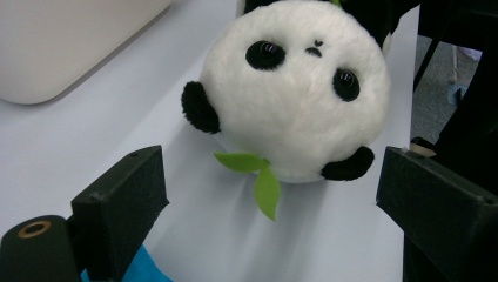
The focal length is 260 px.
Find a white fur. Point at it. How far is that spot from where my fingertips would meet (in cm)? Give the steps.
Where the fingertips would meet: at (270, 158), depth ≈ 11.4 cm
White fur: at (288, 121), depth ≈ 14.5 cm
Ahead = object depth - fingertip depth = 14.5 - 11.4 = 3.1 cm
Right of the fingertips ≈ 1.3 cm
Down from the fingertips ≈ -1.9 cm
Total distance = sqrt(ahead^2 + right^2 + down^2) = sqrt(3.1^2 + 1.3^2 + (-1.9)^2) = 3.9 cm
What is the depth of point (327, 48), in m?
0.145
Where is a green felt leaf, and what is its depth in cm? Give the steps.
Pixel: (267, 187)
Edges: (263, 213), (270, 169)
Span in the image = sqrt((270 - 263)^2 + (213 - 169)^2) = 45 px
True span ≈ 2.8 cm
Depth = focal length * true span / span in the image = 260 * 2.8 / 45 = 16.2 cm
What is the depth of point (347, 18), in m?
0.153
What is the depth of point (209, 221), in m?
0.193
